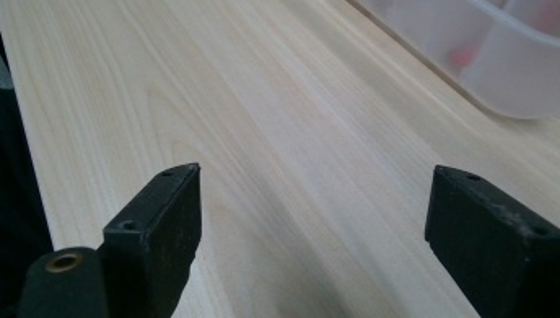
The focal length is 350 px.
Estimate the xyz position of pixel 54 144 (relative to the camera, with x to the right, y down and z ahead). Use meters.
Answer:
(-0.121, -0.008, 0.188)

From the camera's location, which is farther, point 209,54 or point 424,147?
point 209,54

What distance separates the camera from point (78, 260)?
0.063m

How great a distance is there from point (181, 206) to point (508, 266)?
0.228 feet

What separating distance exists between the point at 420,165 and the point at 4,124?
29.4 centimetres

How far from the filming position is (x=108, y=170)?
0.573 ft

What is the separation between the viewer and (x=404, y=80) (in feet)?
0.580

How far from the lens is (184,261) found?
0.085 metres

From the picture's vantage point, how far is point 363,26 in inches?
7.86

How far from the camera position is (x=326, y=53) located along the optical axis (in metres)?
0.193

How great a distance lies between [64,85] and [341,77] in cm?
16.3

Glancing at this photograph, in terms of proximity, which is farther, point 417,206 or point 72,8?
point 72,8

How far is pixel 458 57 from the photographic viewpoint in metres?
0.150

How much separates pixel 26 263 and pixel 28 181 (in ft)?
0.192

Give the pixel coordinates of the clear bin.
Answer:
(505,62)

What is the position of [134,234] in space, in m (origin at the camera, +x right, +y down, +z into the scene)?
(-0.027, 0.014, 0.064)

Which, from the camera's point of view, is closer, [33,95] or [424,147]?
[424,147]

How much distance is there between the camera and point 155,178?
0.087 metres
